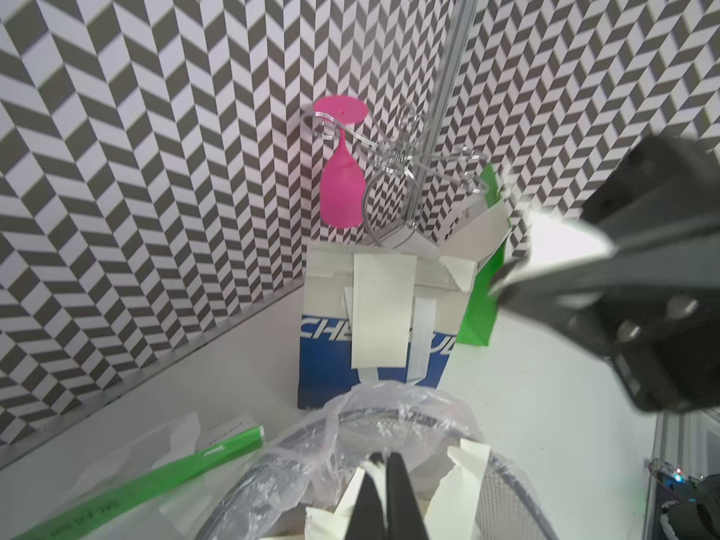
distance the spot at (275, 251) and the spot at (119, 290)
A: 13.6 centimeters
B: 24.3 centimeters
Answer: B: 24.3 centimeters
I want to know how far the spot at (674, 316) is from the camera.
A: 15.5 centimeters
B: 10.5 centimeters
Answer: B: 10.5 centimeters
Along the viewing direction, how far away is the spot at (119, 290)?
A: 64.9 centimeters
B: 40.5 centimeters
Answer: B: 40.5 centimeters
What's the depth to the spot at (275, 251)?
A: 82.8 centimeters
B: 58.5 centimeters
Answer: B: 58.5 centimeters
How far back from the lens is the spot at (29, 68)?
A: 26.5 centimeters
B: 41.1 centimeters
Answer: A: 26.5 centimeters
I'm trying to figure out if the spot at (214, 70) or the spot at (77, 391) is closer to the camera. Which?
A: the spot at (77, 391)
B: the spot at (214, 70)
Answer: B: the spot at (214, 70)
